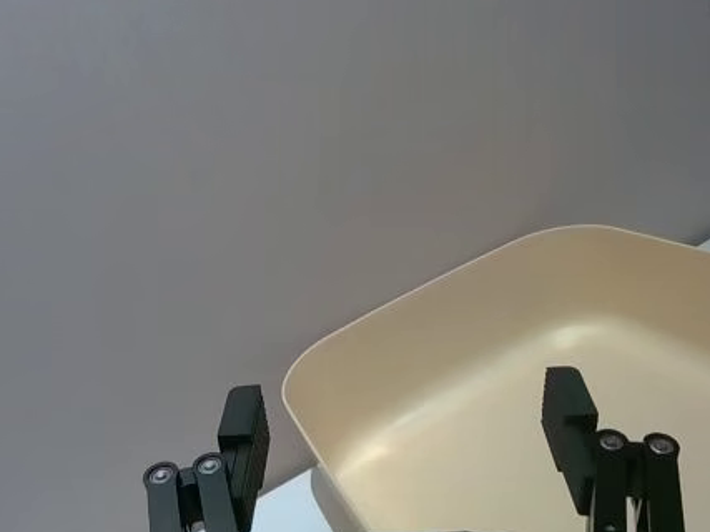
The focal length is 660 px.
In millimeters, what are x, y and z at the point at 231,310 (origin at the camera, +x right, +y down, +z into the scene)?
(-68, 24, 362)

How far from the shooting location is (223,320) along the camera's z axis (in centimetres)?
36.2

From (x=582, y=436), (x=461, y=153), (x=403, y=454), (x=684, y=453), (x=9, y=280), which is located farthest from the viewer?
(x=461, y=153)

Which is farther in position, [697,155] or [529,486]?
[697,155]

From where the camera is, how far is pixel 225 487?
0.153m

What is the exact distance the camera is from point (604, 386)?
1.292 ft

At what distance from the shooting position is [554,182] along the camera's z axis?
451mm

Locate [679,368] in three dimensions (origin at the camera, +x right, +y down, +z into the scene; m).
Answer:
(0.197, 0.062, 0.391)

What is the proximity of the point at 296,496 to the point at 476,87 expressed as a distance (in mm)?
268

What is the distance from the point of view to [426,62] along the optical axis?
0.380 meters

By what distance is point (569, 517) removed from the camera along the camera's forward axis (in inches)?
12.37

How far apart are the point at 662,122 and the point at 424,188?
217mm

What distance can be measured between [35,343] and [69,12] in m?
0.154

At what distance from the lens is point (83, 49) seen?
0.296 meters

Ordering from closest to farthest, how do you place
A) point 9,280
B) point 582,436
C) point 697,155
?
point 582,436 < point 9,280 < point 697,155

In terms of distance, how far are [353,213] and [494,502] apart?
176 mm

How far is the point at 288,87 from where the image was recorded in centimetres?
34.6

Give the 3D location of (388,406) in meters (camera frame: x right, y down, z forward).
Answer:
(0.021, 0.087, 0.406)

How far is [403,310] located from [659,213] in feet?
0.809

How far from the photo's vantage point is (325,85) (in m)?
0.355

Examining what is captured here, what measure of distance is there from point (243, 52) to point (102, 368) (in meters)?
0.176

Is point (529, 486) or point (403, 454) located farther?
point (403, 454)

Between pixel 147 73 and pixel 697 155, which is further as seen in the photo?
pixel 697 155
